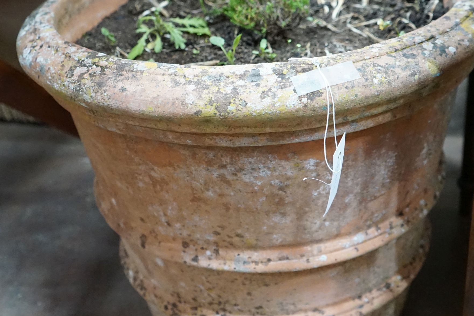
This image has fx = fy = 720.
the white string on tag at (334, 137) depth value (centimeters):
72
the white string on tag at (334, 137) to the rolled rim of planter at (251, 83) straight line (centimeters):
11
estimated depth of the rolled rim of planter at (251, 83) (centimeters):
68
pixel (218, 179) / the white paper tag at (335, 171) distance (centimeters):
12
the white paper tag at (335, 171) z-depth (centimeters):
74
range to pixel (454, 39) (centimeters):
74
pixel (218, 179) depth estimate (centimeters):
75
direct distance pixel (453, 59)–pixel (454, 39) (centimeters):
2
